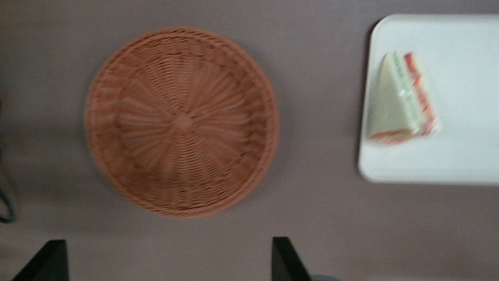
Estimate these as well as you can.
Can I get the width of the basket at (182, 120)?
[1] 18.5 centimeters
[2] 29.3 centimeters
[2]
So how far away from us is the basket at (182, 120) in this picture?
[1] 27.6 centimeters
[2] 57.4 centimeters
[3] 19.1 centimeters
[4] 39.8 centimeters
[2]
